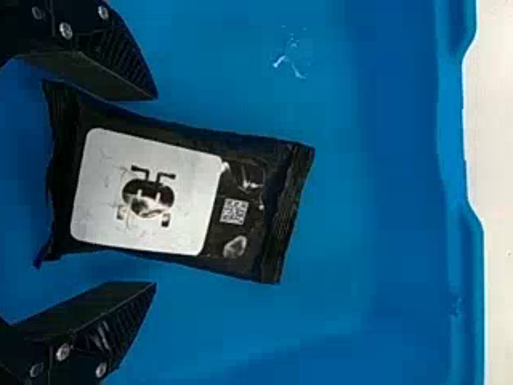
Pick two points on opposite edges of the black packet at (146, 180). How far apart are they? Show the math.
Actual size ≈ 13.1 cm
Edge pixels: (48, 173), (300, 193)
Size in pixels = √((300 - 48)² + (193 - 173)²) = 253 px
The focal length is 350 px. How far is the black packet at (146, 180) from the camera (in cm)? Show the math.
Depth = focal length × actual size / size in pixels = 350 × 13.1 / 253 = 18.1 cm
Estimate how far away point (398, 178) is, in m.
0.202
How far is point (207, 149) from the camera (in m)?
0.180
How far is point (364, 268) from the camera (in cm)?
24.8
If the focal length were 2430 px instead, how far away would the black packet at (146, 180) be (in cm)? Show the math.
Depth = focal length × actual size / size in pixels = 2430 × 13.1 / 253 = 125.8 cm
